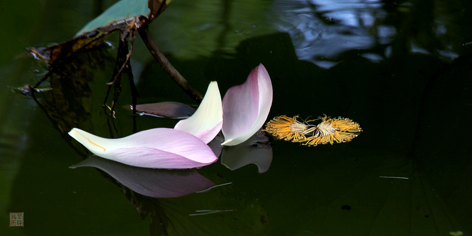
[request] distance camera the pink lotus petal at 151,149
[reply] approx. 291 mm
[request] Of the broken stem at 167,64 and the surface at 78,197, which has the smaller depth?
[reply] the surface at 78,197
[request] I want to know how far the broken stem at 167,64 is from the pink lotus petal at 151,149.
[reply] approx. 89 mm
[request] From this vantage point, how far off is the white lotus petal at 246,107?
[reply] approx. 352 mm
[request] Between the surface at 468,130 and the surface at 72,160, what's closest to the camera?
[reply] the surface at 72,160
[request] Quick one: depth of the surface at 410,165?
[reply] approx. 324 mm
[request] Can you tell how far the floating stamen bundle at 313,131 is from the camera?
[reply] approx. 362 mm
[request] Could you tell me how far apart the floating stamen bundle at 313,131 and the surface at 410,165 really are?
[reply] approx. 79 mm
